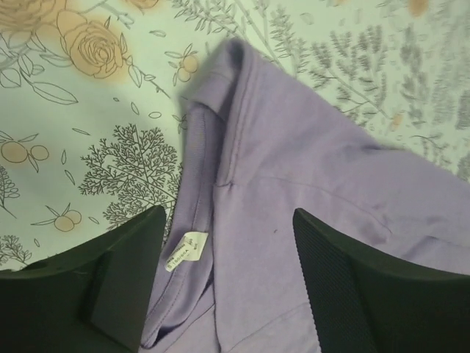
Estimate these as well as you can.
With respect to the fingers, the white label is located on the left.
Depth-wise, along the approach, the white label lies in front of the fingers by 1.3 centimeters.
